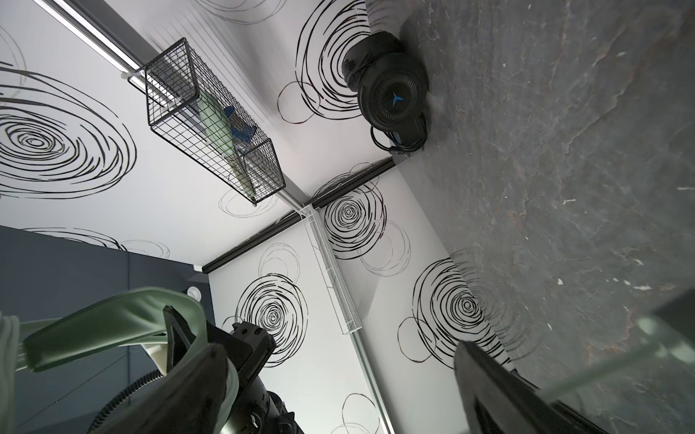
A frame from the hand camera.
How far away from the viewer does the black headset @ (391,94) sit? approx. 34.4 cm
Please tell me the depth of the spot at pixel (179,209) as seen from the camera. approx. 76.4 cm
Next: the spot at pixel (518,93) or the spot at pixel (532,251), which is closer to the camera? the spot at pixel (518,93)
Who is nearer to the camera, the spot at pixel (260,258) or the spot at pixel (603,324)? the spot at pixel (603,324)
